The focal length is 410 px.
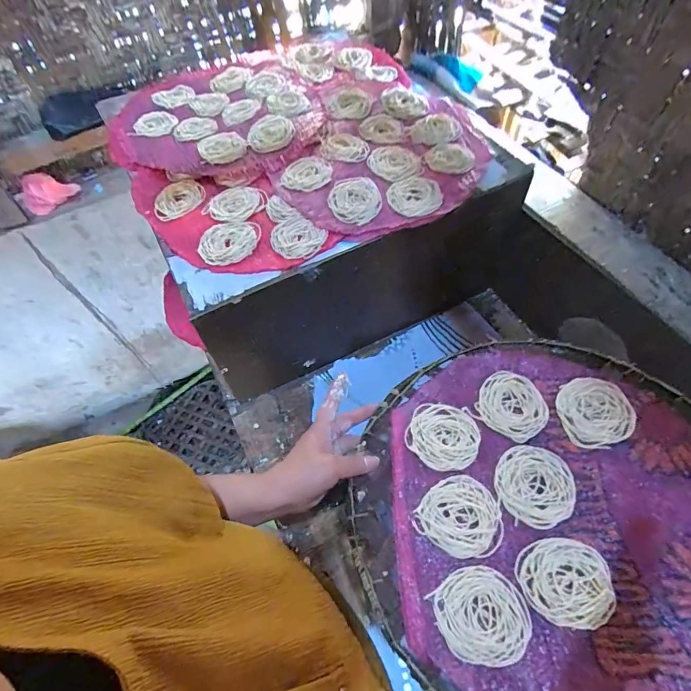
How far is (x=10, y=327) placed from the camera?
1118 mm

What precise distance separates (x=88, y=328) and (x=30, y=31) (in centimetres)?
71.0

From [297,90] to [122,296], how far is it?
2.643 feet

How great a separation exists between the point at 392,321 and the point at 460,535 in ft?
1.358

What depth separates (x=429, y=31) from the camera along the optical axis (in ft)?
3.463

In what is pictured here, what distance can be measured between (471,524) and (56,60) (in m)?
1.249

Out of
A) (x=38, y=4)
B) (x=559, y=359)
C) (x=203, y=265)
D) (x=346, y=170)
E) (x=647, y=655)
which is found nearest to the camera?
(x=647, y=655)

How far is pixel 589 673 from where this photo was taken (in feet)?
1.013

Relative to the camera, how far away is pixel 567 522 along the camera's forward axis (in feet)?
1.236

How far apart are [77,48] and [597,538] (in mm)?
1320

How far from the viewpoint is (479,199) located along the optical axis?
1.968 feet

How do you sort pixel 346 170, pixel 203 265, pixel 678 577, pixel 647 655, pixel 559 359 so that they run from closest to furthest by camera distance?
pixel 647 655
pixel 678 577
pixel 559 359
pixel 203 265
pixel 346 170

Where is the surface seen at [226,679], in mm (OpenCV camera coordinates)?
(-63, 175, 194)

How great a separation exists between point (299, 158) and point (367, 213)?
0.160 meters

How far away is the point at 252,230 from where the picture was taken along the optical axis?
56.9 centimetres

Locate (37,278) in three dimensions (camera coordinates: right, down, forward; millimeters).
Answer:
(-808, -169, 1061)

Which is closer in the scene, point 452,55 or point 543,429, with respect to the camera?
point 543,429

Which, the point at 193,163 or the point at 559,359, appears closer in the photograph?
the point at 559,359

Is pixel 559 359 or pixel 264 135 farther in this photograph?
pixel 264 135

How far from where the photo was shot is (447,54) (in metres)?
1.040

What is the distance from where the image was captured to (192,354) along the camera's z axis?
5.002 ft

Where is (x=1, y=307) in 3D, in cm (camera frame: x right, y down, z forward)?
(-91.9, -9.5, 106.7)

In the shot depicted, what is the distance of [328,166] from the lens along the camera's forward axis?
0.629 m
